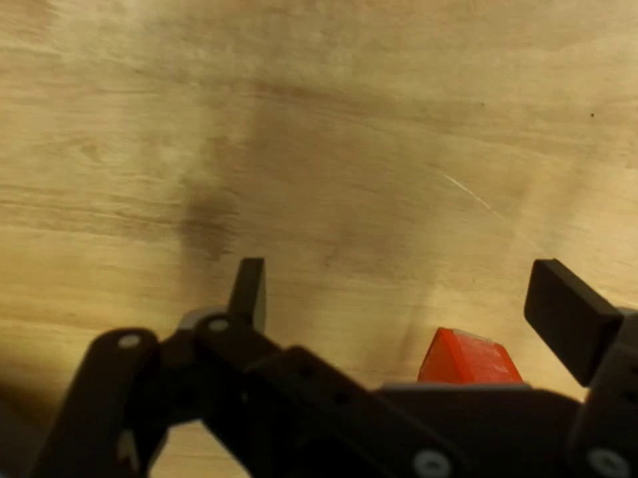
- If I'm looking through this camera, how far away is the spot at column 2, row 31?
(A) 19.6 centimeters
(B) 10.8 centimeters
(C) 35.4 centimeters
- A
- If I'm looking through this camera, how far away is the spot at column 186, row 226?
(A) 10.5 centimeters
(B) 22.3 centimeters
- B
- If I'm looking through this camera, how far away is the spot at column 441, row 30?
(A) 3.4 centimeters
(B) 6.4 centimeters
(C) 11.8 centimeters
(D) 22.0 centimeters
- D
- If I'm looking through this camera, how far away is the spot at column 50, row 231?
(A) 21.7 centimeters
(B) 51.4 centimeters
(C) 14.1 centimeters
(D) 33.4 centimeters
- A
